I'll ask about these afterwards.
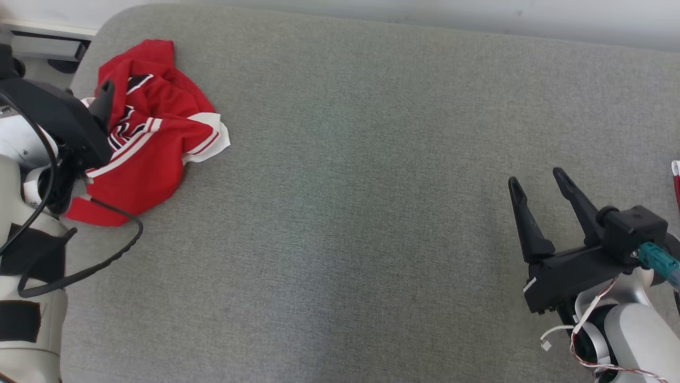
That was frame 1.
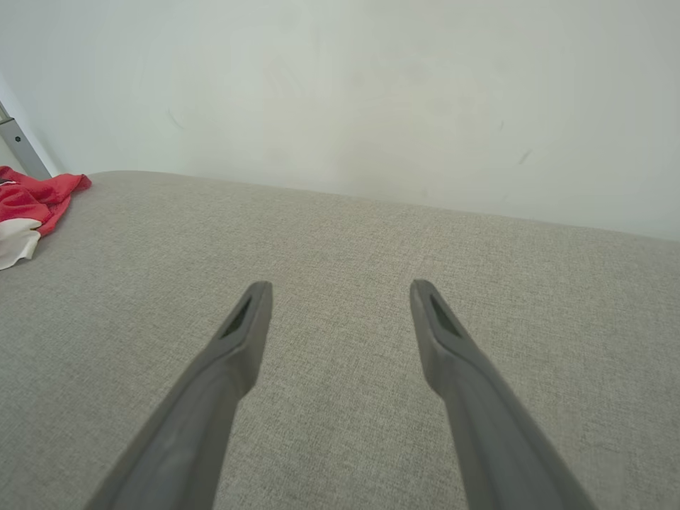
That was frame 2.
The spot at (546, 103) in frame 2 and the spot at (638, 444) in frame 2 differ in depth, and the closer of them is the spot at (638, 444) in frame 2.
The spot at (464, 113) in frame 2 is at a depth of 396 mm.
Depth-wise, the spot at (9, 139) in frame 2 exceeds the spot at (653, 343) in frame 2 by 593 mm.
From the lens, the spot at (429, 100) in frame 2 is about 403 mm away.
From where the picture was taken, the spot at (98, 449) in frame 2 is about 169 mm away.
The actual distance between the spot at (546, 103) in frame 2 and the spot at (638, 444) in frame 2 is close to 334 mm.
